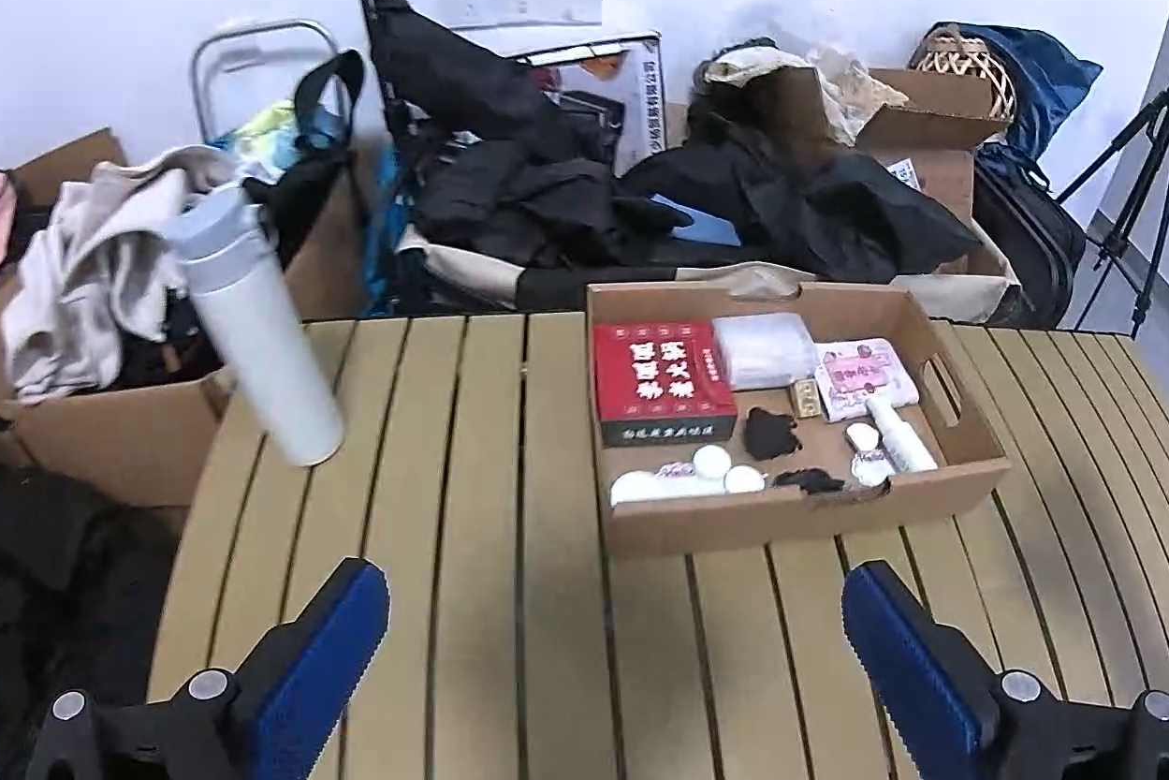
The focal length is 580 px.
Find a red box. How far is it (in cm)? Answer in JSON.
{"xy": [660, 375], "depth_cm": 44.8}
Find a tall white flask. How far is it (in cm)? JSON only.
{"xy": [267, 331], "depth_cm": 32.5}
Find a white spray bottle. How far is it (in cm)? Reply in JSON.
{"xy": [898, 439], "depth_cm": 42.7}
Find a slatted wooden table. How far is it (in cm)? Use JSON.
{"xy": [524, 697], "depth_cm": 32.2}
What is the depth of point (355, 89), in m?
0.68
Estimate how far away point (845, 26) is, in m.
0.76
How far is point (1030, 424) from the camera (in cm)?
47.9
